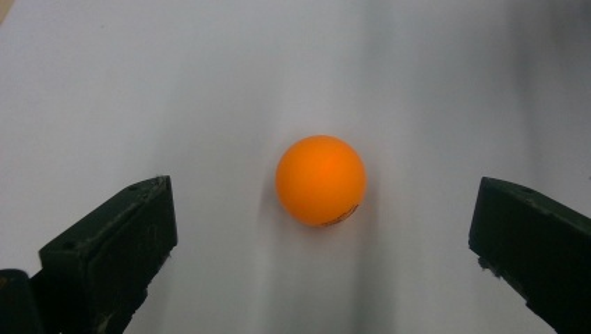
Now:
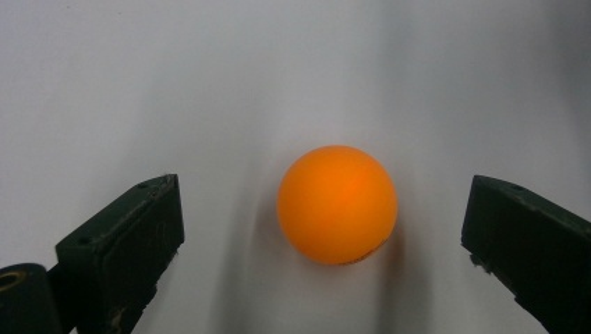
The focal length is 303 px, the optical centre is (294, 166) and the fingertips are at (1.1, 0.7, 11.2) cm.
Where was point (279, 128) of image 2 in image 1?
[278, 124]
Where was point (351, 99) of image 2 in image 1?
[338, 96]
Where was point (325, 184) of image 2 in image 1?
[308, 165]
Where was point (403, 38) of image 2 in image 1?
[383, 41]
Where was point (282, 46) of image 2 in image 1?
[280, 52]
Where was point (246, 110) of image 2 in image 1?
[250, 109]
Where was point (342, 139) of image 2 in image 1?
[328, 130]
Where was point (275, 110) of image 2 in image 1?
[274, 108]
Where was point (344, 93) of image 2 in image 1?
[332, 92]
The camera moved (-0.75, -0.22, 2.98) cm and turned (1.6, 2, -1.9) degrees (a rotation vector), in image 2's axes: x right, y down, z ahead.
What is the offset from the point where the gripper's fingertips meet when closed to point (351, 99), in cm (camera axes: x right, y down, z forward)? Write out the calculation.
Match in image 1: (338, 96)
Lens distortion: small
Corrected for the turn = (338, 96) rotated by (-1.6, -2, 1.9) degrees = (329, 106)
Parallax in x = 329 - 351 = -22 px
Pixels from centre = 329 - 294 = 35 px
Depth = (focal length * move right - pixels from centre * move ahead) / parallax = (303 * (-0.75) - 35 * 2.98) / (-22) = (-227.25 - 104.3) / (-22) = -331.55 / (-22) = 15.1 cm
Right of the camera = (x - centre x) * depth / focal length = (351 - 294) * 15.1 / 303 = 2.8 cm
Down from the camera = (y - centre y) * depth / focal length = (99 - 166) * 15.1 / 303 = -3.3 cm
Offset = (right, down, depth) - fingertips = (2.8, -3.3, 15.1) - (1.1, 0.7, 11.2) = (1.7, -4.0, 3.9) cm
Between the fingers? no
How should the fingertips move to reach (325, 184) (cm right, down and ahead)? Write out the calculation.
Match in image 1: (308, 165)
Lens distortion: small
Corrected for the turn = (308, 165) rotated by (-1.6, -2, 1.9) degrees = (297, 174)
Parallax in x = 297 - 325 = -28 px
Pixels from centre = 297 - 294 = 3 px
Depth = (focal length * move right - pixels from centre * move ahead) / parallax = (303 * (-0.75) - 3 * 2.98) / (-28) = (-227.25 - 8.94) / (-28) = -236.19 / (-28) = 8.4 cm
Right of the camera = (x - centre x) * depth / focal length = (325 - 294) * 8.4 / 303 = 0.9 cm
Down from the camera = (y - centre y) * depth / focal length = (184 - 166) * 8.4 / 303 = 0.5 cm
Offset = (right, down, depth) - fingertips = (0.9, 0.5, 8.4) - (1.1, 0.7, 11.2) = (-0.2, -0.2, -2.8) cm
Between the fingers? maybe
